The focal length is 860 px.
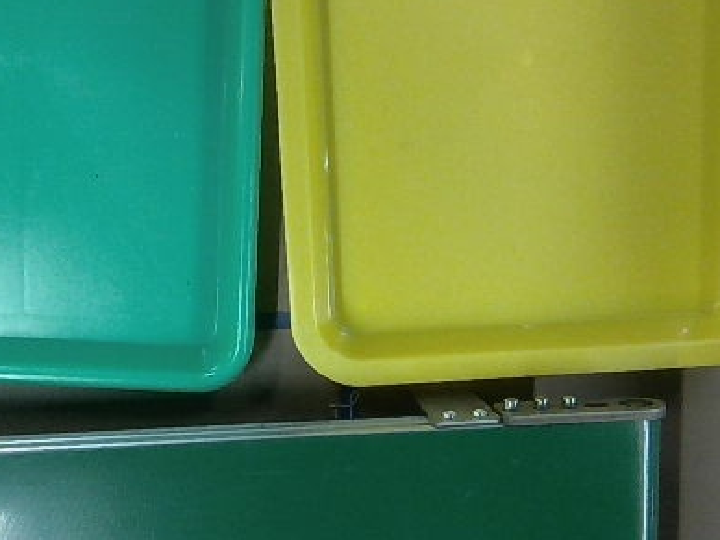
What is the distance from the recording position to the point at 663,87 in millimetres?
477

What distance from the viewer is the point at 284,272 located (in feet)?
1.547

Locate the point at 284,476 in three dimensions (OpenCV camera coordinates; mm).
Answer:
(-37, 100, 411)

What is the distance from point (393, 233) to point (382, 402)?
9.5 cm

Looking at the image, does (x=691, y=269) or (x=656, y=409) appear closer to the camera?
(x=656, y=409)

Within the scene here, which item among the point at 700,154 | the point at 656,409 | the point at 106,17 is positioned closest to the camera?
the point at 656,409

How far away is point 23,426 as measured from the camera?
0.469 meters

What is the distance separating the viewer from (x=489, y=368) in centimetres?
45.5

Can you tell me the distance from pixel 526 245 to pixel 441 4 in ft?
0.442

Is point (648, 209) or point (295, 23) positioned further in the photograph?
point (648, 209)

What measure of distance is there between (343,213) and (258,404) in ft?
0.382

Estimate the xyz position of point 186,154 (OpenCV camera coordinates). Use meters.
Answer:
(-0.093, -0.062, 0.460)

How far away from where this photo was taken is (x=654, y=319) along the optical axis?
0.488 m

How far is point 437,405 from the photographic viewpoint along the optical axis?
1.471 feet

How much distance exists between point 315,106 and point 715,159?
217 mm

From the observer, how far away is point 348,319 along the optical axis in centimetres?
47.4

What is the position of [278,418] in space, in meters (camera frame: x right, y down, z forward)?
(-0.046, 0.084, 0.480)

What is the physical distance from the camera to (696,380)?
0.496 metres

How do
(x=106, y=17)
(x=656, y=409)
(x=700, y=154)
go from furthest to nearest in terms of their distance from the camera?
(x=700, y=154), (x=106, y=17), (x=656, y=409)

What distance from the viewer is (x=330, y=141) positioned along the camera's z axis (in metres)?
0.464

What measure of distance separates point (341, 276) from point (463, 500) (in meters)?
0.136

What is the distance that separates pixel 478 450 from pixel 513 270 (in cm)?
11.0

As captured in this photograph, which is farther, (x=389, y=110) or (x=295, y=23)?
(x=389, y=110)
